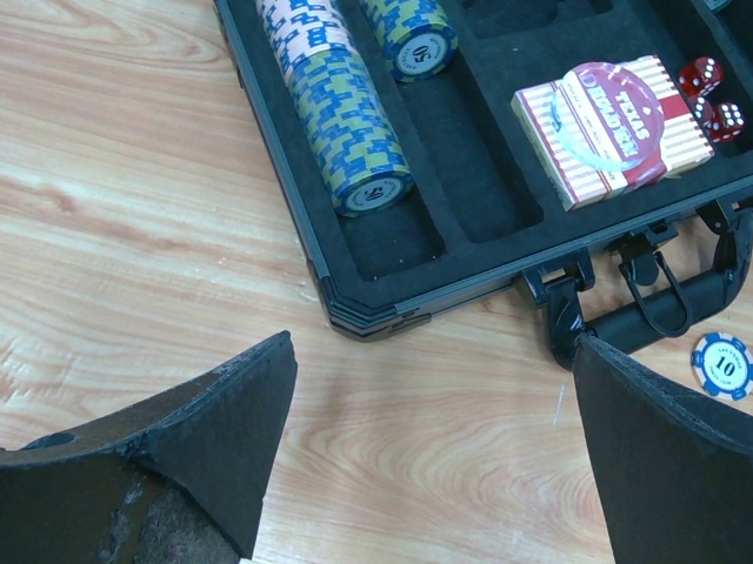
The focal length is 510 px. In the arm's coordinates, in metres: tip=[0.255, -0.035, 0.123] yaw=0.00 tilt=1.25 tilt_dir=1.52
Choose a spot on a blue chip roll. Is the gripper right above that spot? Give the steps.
Blue chip roll: at (410, 22)
Going straight down, the gripper lands at: (398, 399)
Error right in the image ≈ -0.008 m, after correcting for the viewing angle (in raw pixels, the point is right of the landing spot)
Error up in the image ≈ 0.170 m
Image right, in the arm's axes = (cos(yaw), sin(yaw)) = (cos(0.00), sin(0.00)) = (1.000, 0.000)
Image up, in the arm's axes = (-sin(yaw), cos(yaw)) = (0.000, 1.000)
Move = error right × image right + error up × image up = -0.008 × (1.000, 0.000) + 0.170 × (0.000, 1.000) = (-0.008, 0.170) m
New position = tip + move = (0.255, -0.035) + (-0.008, 0.170) = (0.247, 0.135) m
Distance to move = √((-0.008)² + 0.170²) = 0.170 m
Lined up (within 0.02 m)? 0.170 ≥ 0.02, so no
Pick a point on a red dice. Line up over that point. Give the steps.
Red dice: at (725, 126)
Going straight down, the gripper lands at: (398, 399)
Error right in the image ≈ 0.178 m
Error up in the image ≈ 0.154 m
Image right, in the arm's axes = (cos(yaw), sin(yaw)) = (cos(0.00), sin(0.00)) = (1.000, 0.000)
Image up, in the arm's axes = (-sin(yaw), cos(yaw)) = (0.000, 1.000)
Move = error right × image right + error up × image up = 0.178 × (1.000, 0.000) + 0.154 × (0.000, 1.000) = (0.178, 0.154) m
New position = tip + move = (0.255, -0.035) + (0.178, 0.154) = (0.433, 0.119) m
Distance to move = √(0.178² + 0.154²) = 0.235 m
Lined up already (within 0.02 m)? 0.235 ≥ 0.02, so no
